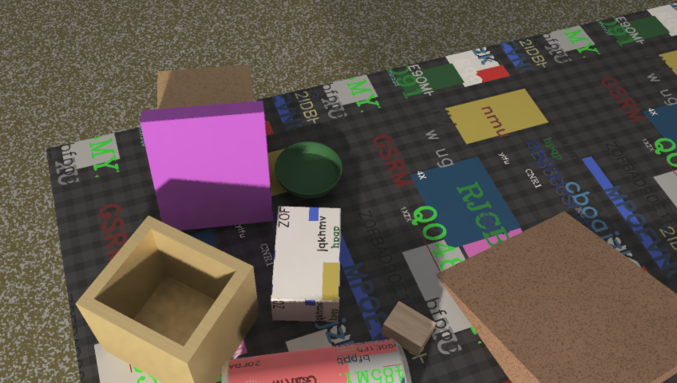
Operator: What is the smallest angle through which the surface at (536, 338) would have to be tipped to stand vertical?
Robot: 72°
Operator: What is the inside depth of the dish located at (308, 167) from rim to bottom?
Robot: 1.1 centimeters
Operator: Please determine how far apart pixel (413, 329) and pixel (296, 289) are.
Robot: 9.3 centimeters
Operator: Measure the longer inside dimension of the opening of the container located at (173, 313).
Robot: 7.1 centimeters
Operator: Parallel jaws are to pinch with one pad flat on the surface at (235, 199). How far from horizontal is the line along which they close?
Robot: 16°
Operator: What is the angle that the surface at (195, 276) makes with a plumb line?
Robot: 0°
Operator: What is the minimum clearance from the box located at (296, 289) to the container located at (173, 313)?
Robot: 1.1 centimeters
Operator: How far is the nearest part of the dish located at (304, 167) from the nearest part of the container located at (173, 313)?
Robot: 10.8 centimeters
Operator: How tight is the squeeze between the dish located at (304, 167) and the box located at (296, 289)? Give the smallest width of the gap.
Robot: 2.7 centimeters
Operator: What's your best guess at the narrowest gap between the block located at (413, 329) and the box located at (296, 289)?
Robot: 3.5 centimeters
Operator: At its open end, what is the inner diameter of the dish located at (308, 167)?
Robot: 5.7 centimeters
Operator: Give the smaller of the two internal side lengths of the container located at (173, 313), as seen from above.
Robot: 6.3 centimeters
